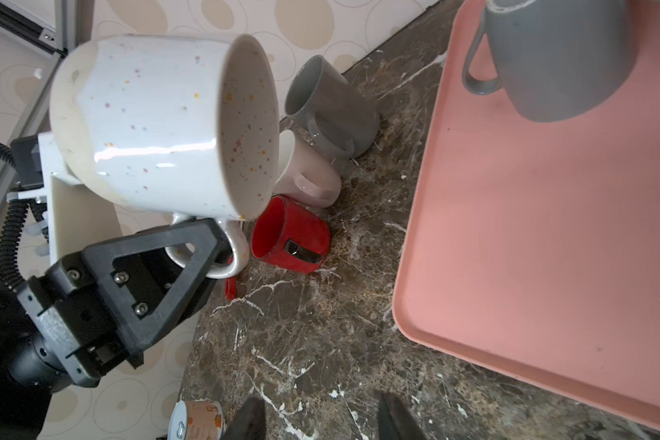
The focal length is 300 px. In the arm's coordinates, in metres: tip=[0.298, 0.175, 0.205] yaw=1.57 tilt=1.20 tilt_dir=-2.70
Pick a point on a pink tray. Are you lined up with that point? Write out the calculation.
Pink tray: at (588, 252)
Where the gripper would land if it went straight down: (528, 417)
Gap right in the picture ≈ 0.069 m
Gap up in the picture ≈ 0.091 m
Picture right, in the arm's axes = (cos(yaw), sin(yaw)) = (cos(1.57), sin(1.57)) = (0.001, 1.000)
Picture up, in the arm's axes = (-sin(yaw), cos(yaw)) = (-1.000, 0.001)
Move = gap right · picture right + gap up · picture up = 0.069 · (0.001, 1.000) + 0.091 · (-1.000, 0.001) = (-0.091, 0.069) m
New position = tip + move = (0.298, 0.175) + (-0.091, 0.069) = (0.207, 0.244) m
Distance to move = √((-0.091)² + 0.069²) = 0.114 m
Lined up (within 0.02 m)? 0.114 ≥ 0.02, so no
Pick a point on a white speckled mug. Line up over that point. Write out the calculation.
White speckled mug: at (154, 128)
Where the gripper would land if it went straight down: (528, 417)
Gap right in the picture ≈ -0.033 m
Gap up in the picture ≈ 0.100 m
Picture right, in the arm's axes = (cos(yaw), sin(yaw)) = (cos(1.57), sin(1.57)) = (0.001, 1.000)
Picture up, in the arm's axes = (-sin(yaw), cos(yaw)) = (-1.000, 0.001)
Move = gap right · picture right + gap up · picture up = -0.033 · (0.001, 1.000) + 0.100 · (-1.000, 0.001) = (-0.100, -0.033) m
New position = tip + move = (0.298, 0.175) + (-0.100, -0.033) = (0.198, 0.142) m
Distance to move = √((-0.100)² + (-0.033)²) = 0.105 m
Lined up before the move (within 0.02 m)? 0.105 ≥ 0.02, so no
